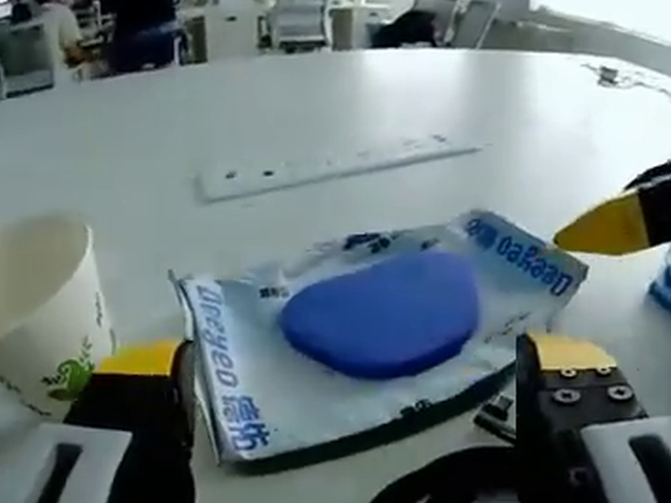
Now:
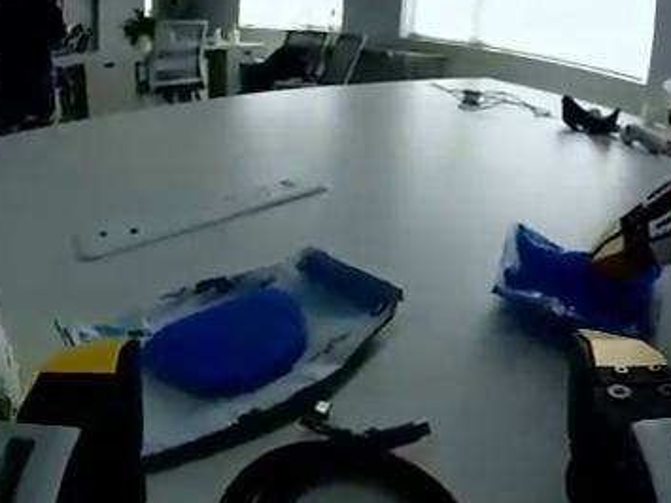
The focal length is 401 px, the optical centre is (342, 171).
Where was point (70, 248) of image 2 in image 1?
[191, 189]
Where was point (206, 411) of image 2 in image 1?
[358, 396]
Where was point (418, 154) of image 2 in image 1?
[568, 124]
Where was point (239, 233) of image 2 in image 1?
[390, 186]
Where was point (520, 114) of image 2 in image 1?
[657, 98]
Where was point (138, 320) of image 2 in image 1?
[274, 276]
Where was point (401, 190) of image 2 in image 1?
[558, 159]
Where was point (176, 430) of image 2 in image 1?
[319, 418]
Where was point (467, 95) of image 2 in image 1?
[604, 72]
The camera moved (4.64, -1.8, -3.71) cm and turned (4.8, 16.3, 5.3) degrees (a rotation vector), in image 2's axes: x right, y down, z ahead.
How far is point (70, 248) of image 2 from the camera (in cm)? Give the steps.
Same point in image 1: (191, 189)
Lens distortion: too large to triangulate
Depth by eye ≈ 31.4 cm
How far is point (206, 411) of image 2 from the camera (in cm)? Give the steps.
Same point in image 1: (358, 396)
Lens distortion: too large to triangulate
Depth by eye ≈ 17.8 cm
